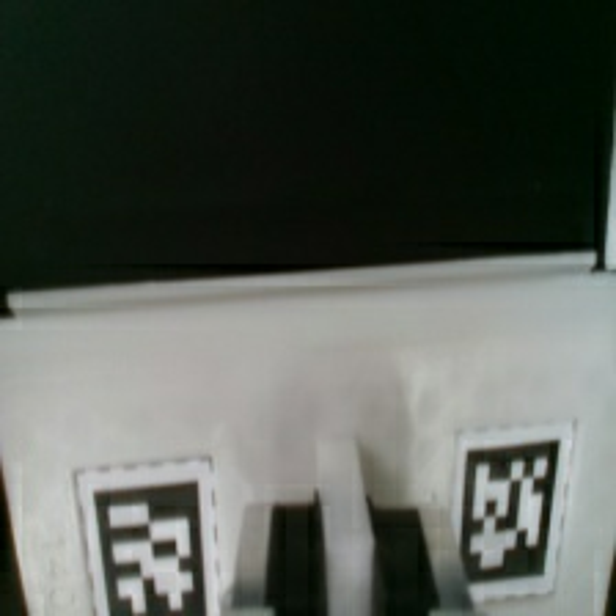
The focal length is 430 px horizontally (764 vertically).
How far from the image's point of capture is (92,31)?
0.092m

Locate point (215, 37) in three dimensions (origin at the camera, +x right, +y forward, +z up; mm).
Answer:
(-21, 94, 32)

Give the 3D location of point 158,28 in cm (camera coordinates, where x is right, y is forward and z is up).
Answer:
(-3.3, 9.3, 3.3)

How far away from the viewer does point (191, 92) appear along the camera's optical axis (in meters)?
0.096

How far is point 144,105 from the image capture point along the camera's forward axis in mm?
96

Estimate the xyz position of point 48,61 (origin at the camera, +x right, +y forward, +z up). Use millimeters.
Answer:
(-56, 93, 29)

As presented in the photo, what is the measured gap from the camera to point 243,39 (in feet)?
0.310

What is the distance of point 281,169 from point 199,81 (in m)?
0.021

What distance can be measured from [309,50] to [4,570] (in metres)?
0.110

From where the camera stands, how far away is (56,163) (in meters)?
0.097

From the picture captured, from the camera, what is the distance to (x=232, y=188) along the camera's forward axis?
101mm

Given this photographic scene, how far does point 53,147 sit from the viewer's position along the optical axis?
9.6 centimetres

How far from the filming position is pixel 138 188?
100 millimetres

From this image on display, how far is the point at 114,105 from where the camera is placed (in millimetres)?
96

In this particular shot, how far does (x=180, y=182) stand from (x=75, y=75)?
2.5 cm
